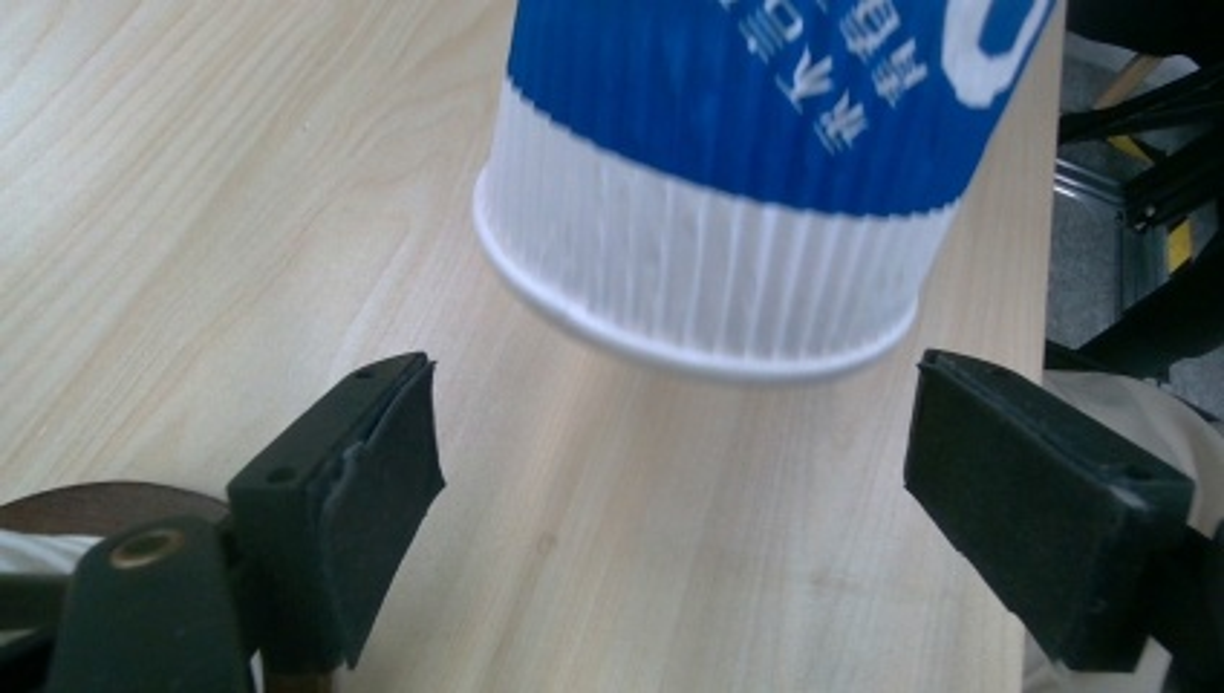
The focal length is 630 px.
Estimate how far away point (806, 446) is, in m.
0.205
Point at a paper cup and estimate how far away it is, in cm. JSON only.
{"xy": [740, 137], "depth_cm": 6.7}
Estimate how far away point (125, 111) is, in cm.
20.5
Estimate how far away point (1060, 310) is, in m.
1.131
